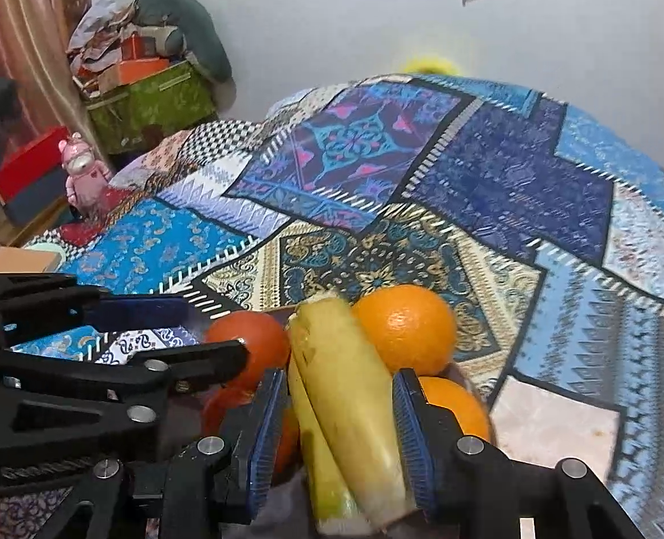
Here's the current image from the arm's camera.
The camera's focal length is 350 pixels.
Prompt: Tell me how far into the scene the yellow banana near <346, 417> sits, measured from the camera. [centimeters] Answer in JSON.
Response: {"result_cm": 12.9}

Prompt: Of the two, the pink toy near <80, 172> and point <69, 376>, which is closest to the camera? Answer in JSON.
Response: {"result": "point <69, 376>"}

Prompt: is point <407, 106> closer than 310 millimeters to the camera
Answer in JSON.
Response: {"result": false}

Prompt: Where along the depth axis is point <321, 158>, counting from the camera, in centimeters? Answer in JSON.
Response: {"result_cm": 41.3}

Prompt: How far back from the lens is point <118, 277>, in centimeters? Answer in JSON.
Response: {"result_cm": 29.5}

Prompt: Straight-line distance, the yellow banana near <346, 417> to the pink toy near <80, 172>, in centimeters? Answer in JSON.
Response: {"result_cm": 94.1}

